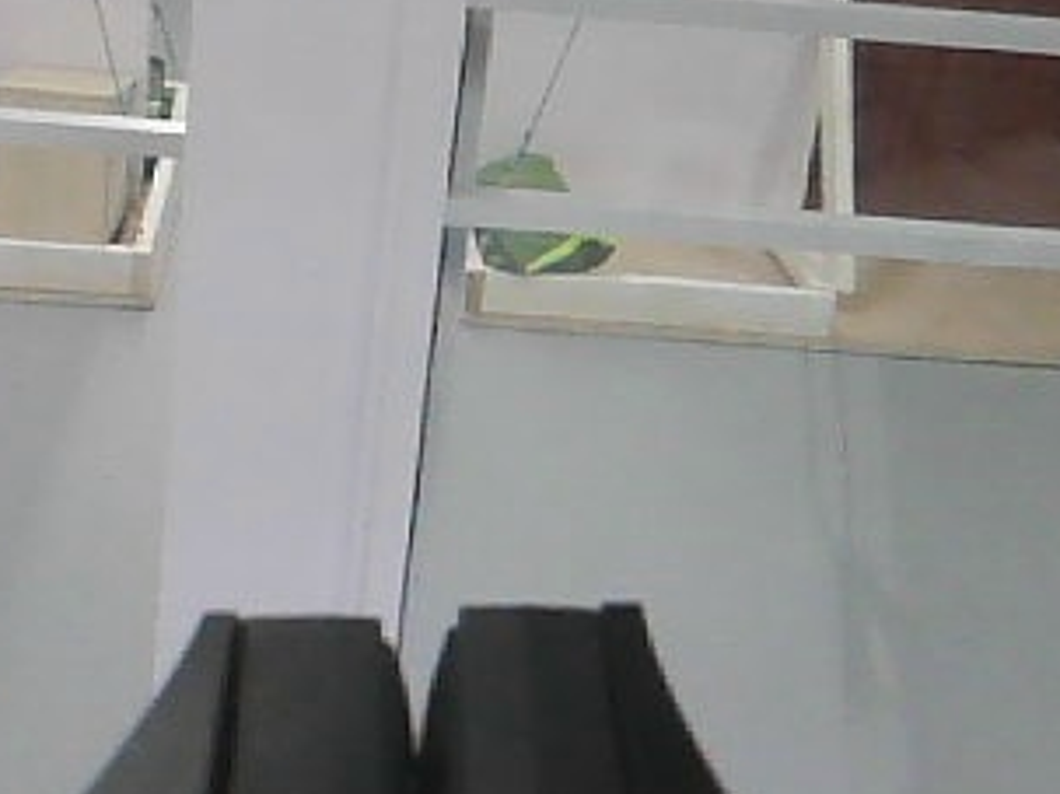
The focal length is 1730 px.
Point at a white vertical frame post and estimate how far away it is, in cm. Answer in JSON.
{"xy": [337, 92], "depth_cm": 49.6}
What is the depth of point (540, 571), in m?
0.57
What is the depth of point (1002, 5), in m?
0.51
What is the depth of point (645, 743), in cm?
9.5
